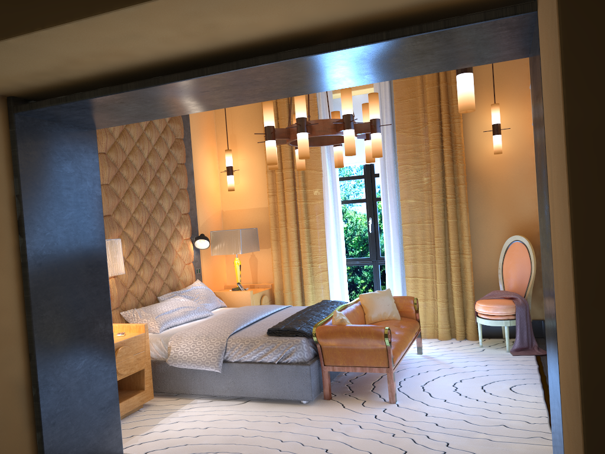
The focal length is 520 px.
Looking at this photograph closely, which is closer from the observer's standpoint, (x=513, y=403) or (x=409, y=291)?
(x=513, y=403)

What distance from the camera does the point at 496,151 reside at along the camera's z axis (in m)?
5.60

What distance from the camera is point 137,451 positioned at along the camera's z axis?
3.50 metres

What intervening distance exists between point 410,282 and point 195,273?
101 inches

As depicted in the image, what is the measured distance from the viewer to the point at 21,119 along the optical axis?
2.71 m

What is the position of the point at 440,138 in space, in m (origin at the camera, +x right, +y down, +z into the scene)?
(1.54, -1.11, 5.84)

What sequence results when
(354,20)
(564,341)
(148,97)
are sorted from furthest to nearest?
(148,97), (354,20), (564,341)

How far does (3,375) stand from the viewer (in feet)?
8.44

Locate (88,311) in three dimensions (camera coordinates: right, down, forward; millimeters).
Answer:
(-1252, 431, 3062)

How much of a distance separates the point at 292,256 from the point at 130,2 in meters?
4.92

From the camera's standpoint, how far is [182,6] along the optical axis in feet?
5.77

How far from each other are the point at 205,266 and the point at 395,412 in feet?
11.5

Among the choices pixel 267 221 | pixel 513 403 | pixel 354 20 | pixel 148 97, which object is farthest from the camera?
pixel 267 221

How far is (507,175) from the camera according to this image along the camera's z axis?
5799mm

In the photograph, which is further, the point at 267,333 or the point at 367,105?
the point at 367,105

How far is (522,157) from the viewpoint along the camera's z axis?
5734 mm

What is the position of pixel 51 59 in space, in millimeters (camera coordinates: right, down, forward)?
(-1040, -740, 2173)

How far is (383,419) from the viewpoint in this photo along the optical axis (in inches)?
147

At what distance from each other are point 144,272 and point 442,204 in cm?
331

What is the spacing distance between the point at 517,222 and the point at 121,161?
424cm

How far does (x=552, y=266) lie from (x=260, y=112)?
5.46 m

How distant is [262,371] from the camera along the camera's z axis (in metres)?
4.24
